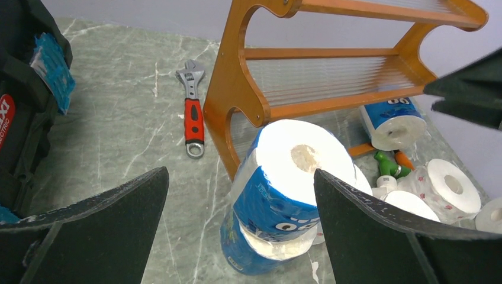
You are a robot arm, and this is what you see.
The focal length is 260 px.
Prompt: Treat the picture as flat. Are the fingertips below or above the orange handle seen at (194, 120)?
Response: The fingertips appear below the orange handle seen at (194, 120) in the picture.

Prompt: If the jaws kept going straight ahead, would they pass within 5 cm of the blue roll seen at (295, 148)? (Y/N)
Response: N

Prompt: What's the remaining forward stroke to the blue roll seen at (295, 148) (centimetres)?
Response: It's 8.0 cm.

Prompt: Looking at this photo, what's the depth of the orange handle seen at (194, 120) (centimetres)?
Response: Looks like 48.1 cm.

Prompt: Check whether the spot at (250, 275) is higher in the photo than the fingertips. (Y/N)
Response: N.

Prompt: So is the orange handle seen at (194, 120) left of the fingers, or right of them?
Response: I'd say left.

